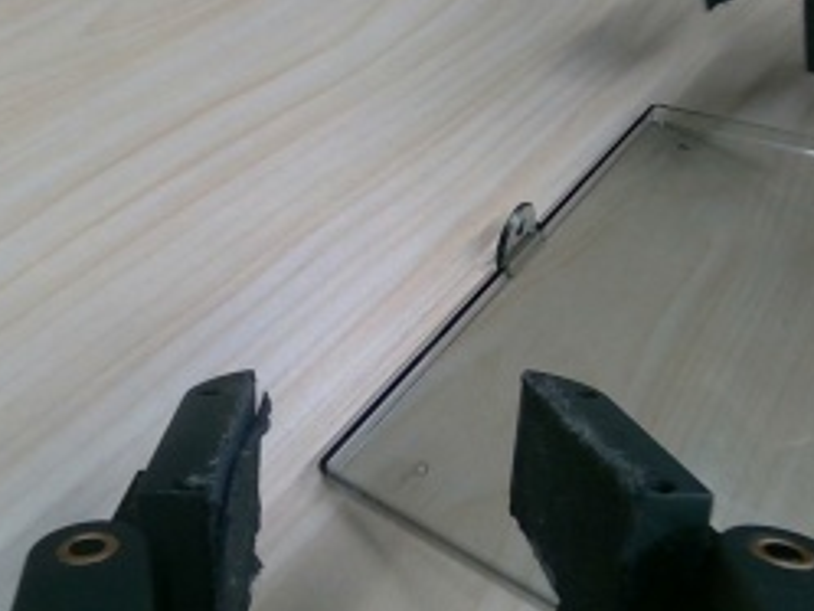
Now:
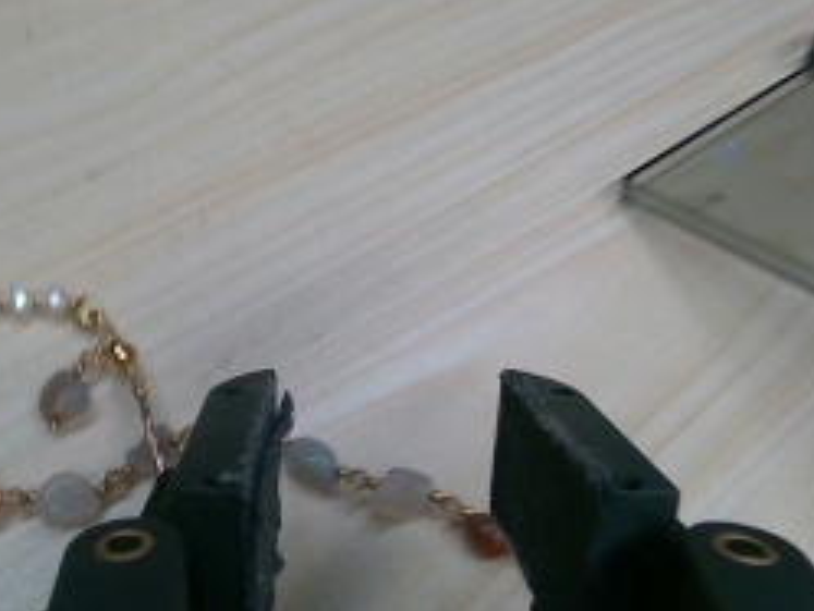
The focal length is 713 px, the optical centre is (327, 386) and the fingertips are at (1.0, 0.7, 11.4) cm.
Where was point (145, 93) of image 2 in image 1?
out of view
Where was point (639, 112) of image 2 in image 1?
[339, 352]
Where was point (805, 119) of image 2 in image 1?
[505, 332]
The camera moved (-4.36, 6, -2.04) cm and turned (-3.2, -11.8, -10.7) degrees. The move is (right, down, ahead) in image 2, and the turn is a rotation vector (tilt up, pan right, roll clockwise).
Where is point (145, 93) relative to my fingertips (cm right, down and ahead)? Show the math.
In image 1: out of view, so can't triangulate
Estimated depth ≈ 17.9 cm
Right of the camera = (x - centre x) · depth / focal length = (145 - 327) · 17.9 / 713 = -4.6 cm
Down from the camera = (y - centre y) · depth / focal length = (93 - 386) · 17.9 / 713 = -7.4 cm
Offset = (right, down, depth) - fingertips = (-4.6, -7.4, 17.9) - (1.0, 0.7, 11.4) = (-5.6, -8.1, 6.5) cm
Would the fingertips close on that exact spot? no
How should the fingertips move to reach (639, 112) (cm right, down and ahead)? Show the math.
In image 1: (339, 352)
Lens distortion: small
With the camera's turn undone = (339, 352) rotated by (3.2, 11.8, 10.7) degrees = (498, 328)
Shift in y = 328 - 112 = 216 px
Pixels from centre = 328 - 386 = -58 px
Depth = (focal length · move down - pixels from centre · move ahead) / shift = (713 · 6 - (-58) · (-2.04)) / 216 = (4278 - 118.32) / 216 = 4159.68 / 216 = 19.3 cm
Right of the camera = (x - centre x) · depth / focal length = (639 - 327) · 19.3 / 713 = 8.4 cm
Down from the camera = (y - centre y) · depth / focal length = (112 - 386) · 19.3 / 713 = -7.4 cm
Offset = (right, down, depth) - fingertips = (8.4, -7.4, 19.3) - (1.0, 0.7, 11.4) = (7.4, -8.1, 7.9) cm
Would the fingertips close on that exact spot? no
